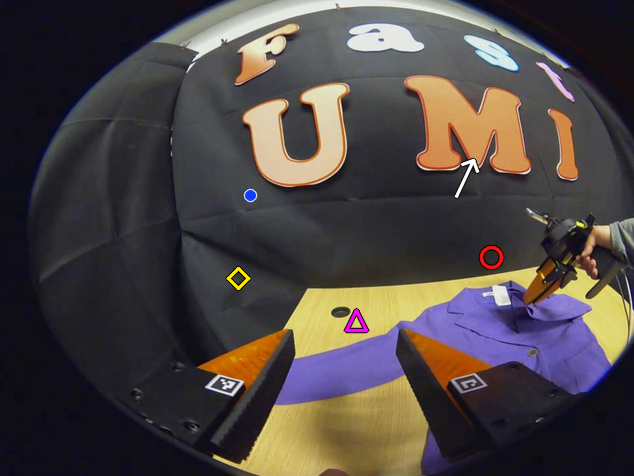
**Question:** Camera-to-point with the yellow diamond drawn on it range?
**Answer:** 74.8 cm

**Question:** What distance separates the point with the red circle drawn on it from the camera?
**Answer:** 54.2 cm

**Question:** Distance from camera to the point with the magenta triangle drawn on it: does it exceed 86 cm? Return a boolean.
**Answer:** false

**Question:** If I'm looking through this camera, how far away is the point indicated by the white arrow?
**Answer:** 42.0 cm

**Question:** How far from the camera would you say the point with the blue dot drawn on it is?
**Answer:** 61.7 cm

